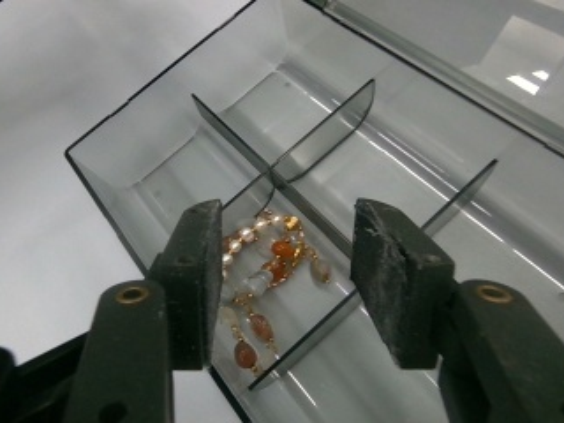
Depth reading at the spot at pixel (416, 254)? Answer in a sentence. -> The distance between the lens and the spot at pixel (416, 254) is 7.4 cm.
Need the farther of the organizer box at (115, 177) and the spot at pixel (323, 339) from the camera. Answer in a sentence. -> Ranking the organizer box at (115, 177) and the spot at pixel (323, 339) by depth, the farther comes out as the organizer box at (115, 177).
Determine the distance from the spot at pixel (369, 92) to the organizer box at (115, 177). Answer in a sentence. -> The organizer box at (115, 177) lies at a distance from the spot at pixel (369, 92) of about 12.6 cm.
